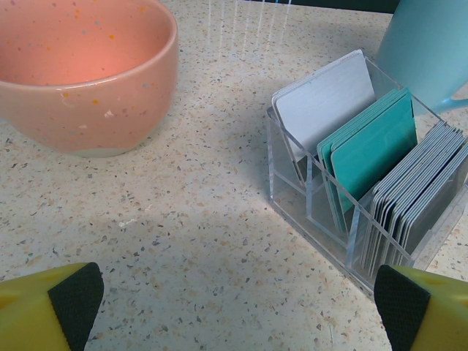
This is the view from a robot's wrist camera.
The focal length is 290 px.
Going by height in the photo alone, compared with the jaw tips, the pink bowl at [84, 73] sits higher.
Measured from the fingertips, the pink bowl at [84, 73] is 20.4cm away.
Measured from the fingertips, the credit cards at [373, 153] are 11.1cm away.
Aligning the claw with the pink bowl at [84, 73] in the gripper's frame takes 11.9cm left and 4.4cm up.
